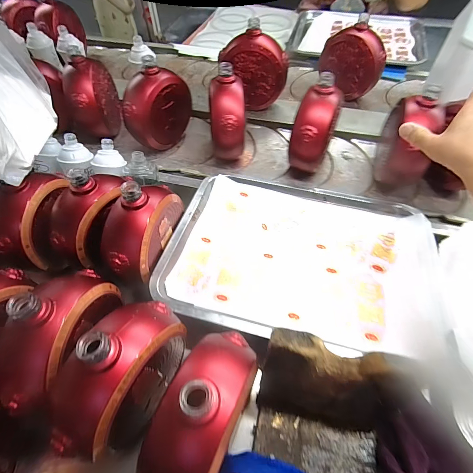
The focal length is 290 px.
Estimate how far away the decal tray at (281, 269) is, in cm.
38.9
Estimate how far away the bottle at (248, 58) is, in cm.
58.7
